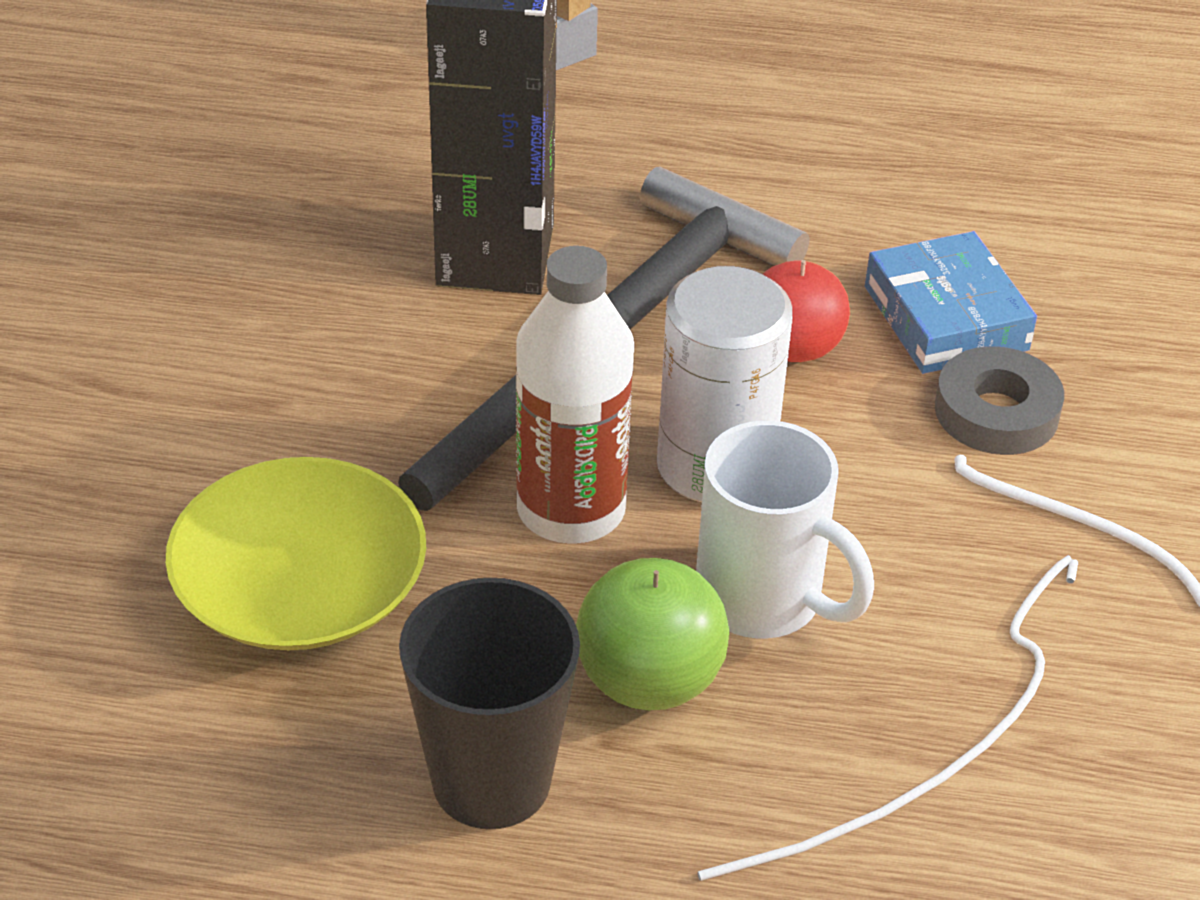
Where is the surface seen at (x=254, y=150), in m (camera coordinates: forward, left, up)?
(1.426, 0.226, 0.196)

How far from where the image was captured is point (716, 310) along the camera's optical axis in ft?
3.722

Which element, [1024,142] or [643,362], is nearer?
[643,362]

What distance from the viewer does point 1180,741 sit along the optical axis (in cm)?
109.3

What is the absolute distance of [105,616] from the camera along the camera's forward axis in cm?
113.4

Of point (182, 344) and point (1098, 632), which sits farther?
point (182, 344)

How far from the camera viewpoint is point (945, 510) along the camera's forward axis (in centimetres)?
120.5

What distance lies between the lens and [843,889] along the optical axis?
102.4cm

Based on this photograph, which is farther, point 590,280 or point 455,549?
point 455,549

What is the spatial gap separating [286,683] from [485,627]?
129 millimetres

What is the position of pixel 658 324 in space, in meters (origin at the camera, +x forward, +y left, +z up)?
(1.312, -0.035, 0.076)

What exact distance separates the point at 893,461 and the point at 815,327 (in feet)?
0.296

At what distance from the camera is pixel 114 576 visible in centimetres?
115.4

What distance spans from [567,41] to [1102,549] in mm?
539

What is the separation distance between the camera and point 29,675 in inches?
43.46

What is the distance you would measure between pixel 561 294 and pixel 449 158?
0.215m

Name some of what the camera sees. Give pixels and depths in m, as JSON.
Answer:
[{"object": "can", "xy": [718, 366], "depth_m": 1.128}, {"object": "bottle", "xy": [573, 404], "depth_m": 1.108}]

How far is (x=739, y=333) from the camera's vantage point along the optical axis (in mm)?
1122
